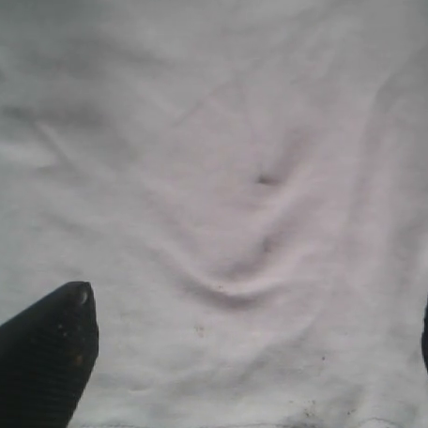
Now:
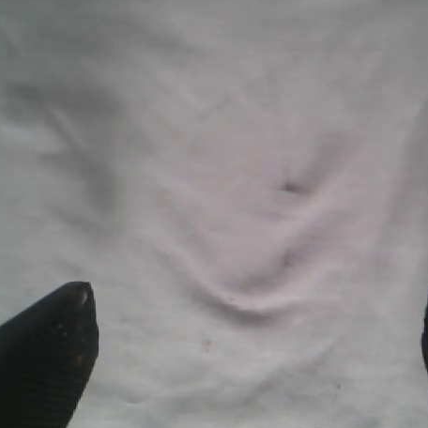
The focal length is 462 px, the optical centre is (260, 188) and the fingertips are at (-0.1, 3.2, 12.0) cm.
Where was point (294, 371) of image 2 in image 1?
[281, 347]
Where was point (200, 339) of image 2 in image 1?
[194, 326]
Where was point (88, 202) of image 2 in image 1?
[81, 208]
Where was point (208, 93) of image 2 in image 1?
[183, 100]
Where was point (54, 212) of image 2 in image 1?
[50, 220]
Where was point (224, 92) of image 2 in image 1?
[197, 98]
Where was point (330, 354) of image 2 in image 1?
[313, 329]
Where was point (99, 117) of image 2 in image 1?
[86, 130]
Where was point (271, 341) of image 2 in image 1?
[258, 321]
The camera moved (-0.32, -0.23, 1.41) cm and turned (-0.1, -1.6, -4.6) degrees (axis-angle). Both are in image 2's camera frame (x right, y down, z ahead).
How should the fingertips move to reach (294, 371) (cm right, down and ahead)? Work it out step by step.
Same point in image 1: (281, 347)
Lens distortion: small
Without the rotation = (281, 347) rotated by (0.1, 1.6, 4.6) degrees = (281, 348)
Shift in y = 348 - 371 = -23 px
Pixels from centre = 348 - 188 = 160 px
Depth = (focal length * move down - pixels from centre * move ahead) / shift = (462 * (-0.23) - 160 * 1.41) / (-23) = (-106.26 - 225.6) / (-23) = -331.86 / (-23) = 14.4 cm
Right of the camera = (x - centre x) * depth / focal length = (294 - 260) * 14.4 / 462 = 1.1 cm
Down from the camera = (y - centre y) * depth / focal length = (371 - 188) * 14.4 / 462 = 5.7 cm
Offset = (right, down, depth) - fingertips = (1.1, 5.7, 14.4) - (-0.1, 3.2, 12.0) = (1.2, 2.5, 2.4) cm
Would the fingertips close on that exact spot? no
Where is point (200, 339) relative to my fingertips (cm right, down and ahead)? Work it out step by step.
Same point in image 1: (194, 326)
Lens distortion: small
Without the rotation = (194, 326) rotated by (0.1, 1.6, 4.6) degrees = (196, 319)
Shift in y = 319 - 339 = -20 px
Pixels from centre = 319 - 188 = 131 px
Depth = (focal length * move down - pixels from centre * move ahead) / shift = (462 * (-0.23) - 131 * 1.41) / (-20) = (-106.26 - 184.71) / (-20) = -290.97 / (-20) = 14.5 cm
Right of the camera = (x - centre x) * depth / focal length = (200 - 260) * 14.5 / 462 = -1.9 cm
Down from the camera = (y - centre y) * depth / focal length = (339 - 188) * 14.5 / 462 = 4.7 cm
Offset = (right, down, depth) - fingertips = (-1.9, 4.7, 14.5) - (-0.1, 3.2, 12.0) = (-1.8, 1.5, 2.5) cm
Would the fingertips close on that exact spot? no
